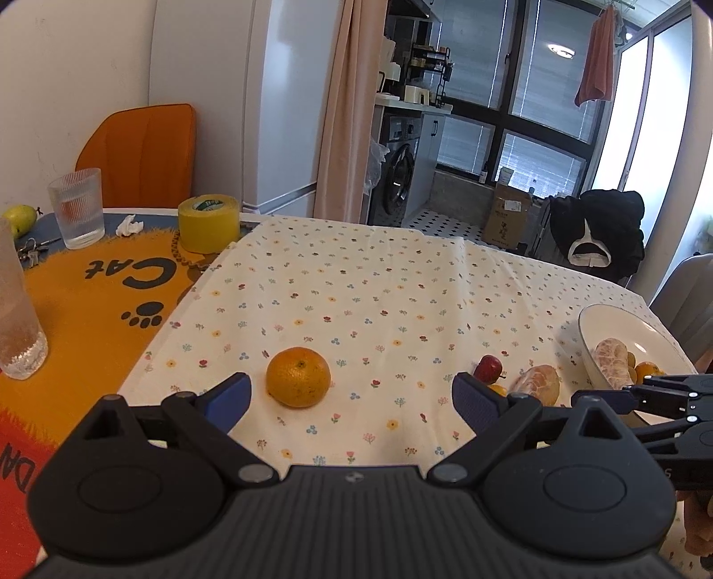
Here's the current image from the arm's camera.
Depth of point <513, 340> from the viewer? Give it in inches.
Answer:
about 12.3in
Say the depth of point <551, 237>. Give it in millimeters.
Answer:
about 1123mm
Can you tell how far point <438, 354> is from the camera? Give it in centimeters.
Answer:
about 28.1cm
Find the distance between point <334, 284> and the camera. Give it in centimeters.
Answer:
about 34.9cm
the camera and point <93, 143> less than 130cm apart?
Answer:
yes
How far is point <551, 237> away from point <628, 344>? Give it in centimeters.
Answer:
about 96.6cm
